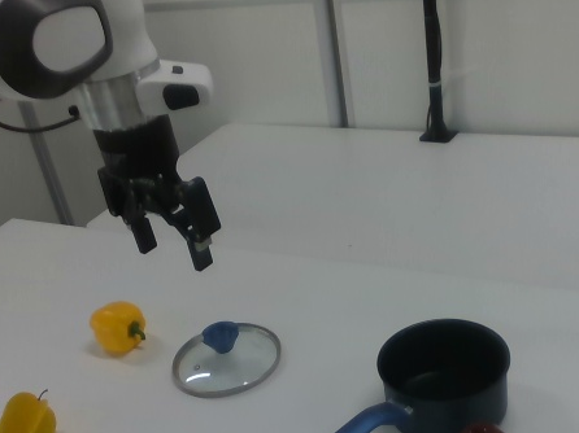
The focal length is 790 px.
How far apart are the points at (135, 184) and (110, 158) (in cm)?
5.2
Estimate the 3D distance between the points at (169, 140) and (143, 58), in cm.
8.6
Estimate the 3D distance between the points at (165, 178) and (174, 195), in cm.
1.9
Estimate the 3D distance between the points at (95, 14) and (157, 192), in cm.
19.3
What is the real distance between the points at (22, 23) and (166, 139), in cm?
19.0
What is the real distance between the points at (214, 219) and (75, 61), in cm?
21.2
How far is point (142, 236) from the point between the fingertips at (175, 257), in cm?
4.8
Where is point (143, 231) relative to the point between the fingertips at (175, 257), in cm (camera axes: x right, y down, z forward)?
-3.8, -3.0, 1.1
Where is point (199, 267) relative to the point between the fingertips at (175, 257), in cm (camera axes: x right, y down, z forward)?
3.2, 1.3, -3.8
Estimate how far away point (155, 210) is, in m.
0.83
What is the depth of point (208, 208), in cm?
79.6
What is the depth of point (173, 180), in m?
0.80
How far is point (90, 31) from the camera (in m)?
0.66
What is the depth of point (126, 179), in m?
0.78
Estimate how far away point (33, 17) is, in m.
0.62
